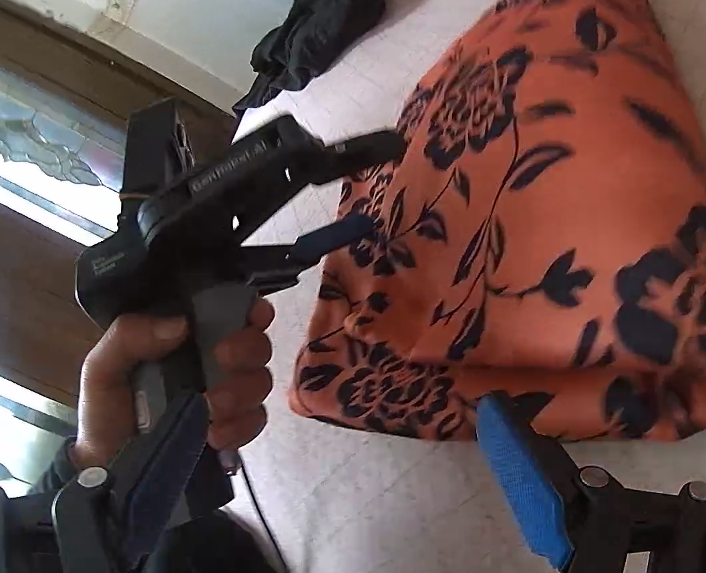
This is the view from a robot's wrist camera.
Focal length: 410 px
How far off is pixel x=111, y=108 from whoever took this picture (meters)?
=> 1.042
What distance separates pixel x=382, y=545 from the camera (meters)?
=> 0.210
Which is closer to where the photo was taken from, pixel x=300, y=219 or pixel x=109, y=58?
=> pixel x=300, y=219
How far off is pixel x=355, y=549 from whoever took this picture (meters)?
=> 0.221
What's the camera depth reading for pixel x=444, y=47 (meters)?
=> 0.418
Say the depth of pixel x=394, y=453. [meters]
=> 0.241
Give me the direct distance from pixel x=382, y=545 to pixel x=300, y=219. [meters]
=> 0.376
